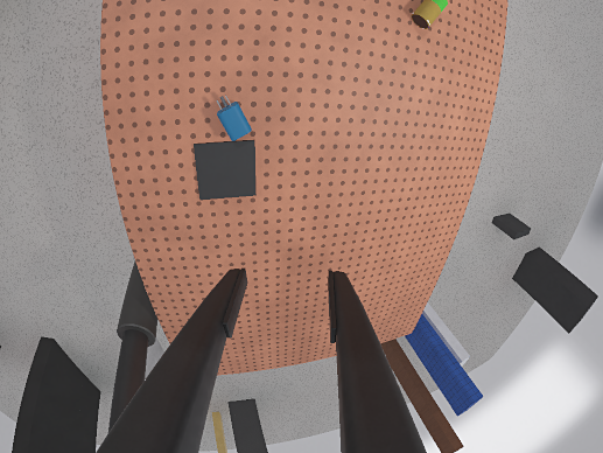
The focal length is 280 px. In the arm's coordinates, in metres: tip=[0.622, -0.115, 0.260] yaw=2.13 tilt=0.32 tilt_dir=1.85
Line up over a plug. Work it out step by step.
Plug: pixel (233, 119)
Spot straight below the gripper: (239, 113)
Offset right in the picture: about -0.008 m
Offset up in the picture: about -0.007 m
Picture right, in the arm's axes = (cos(yaw), sin(yaw)) = (cos(2.13), sin(2.13)) = (-0.531, 0.848)
Picture up, in the arm's axes = (-sin(yaw), cos(yaw)) = (-0.848, -0.531)
Move = offset right * picture right + offset up * picture up = -0.008 * (-0.531, 0.848) + (-0.007) * (-0.848, -0.531) = (0.010, -0.003) m
Target = tip + move = (0.622, -0.115) + (0.010, -0.003) = (0.632, -0.118) m
Distance to move = sqrt(0.010^2 + (-0.003)^2) = 0.010 m
Lined up before moving (within 0.02 m)? 0.010 < 0.02, so yes
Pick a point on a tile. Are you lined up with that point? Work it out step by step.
Tile: pixel (225, 169)
Spot straight below the gripper: (239, 113)
Offset right in the picture: about -0.026 m
Offset up in the picture: about -0.084 m
Picture right, in the arm's axes = (cos(yaw), sin(yaw)) = (cos(2.13), sin(2.13)) = (-0.531, 0.848)
Picture up, in the arm's axes = (-sin(yaw), cos(yaw)) = (-0.848, -0.531)
Move = offset right * picture right + offset up * picture up = -0.026 * (-0.531, 0.848) + (-0.084) * (-0.848, -0.531) = (0.085, 0.023) m
Target = tip + move = (0.622, -0.115) + (0.085, 0.023) = (0.707, -0.092) m
Distance to move = sqrt(0.085^2 + 0.023^2) = 0.088 m
Lined up (within 0.02 m)? 0.088 >= 0.02, so no
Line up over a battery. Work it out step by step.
Battery: pixel (429, 9)
Spot straight below the gripper: (239, 113)
Offset right in the picture: about 0.281 m
Offset up in the picture: about 0.153 m
Picture right, in the arm's axes = (cos(yaw), sin(yaw)) = (cos(2.13), sin(2.13)) = (-0.531, 0.848)
Picture up, in the arm's axes = (-sin(yaw), cos(yaw)) = (-0.848, -0.531)
Move = offset right * picture right + offset up * picture up = 0.281 * (-0.531, 0.848) + 0.153 * (-0.848, -0.531) = (-0.279, 0.157) m
Target = tip + move = (0.622, -0.115) + (-0.279, 0.157) = (0.343, 0.042) m
Distance to move = sqrt((-0.279)^2 + 0.157^2) = 0.320 m
Lined up before moving (within 0.02 m)? 0.320 >= 0.02, so no
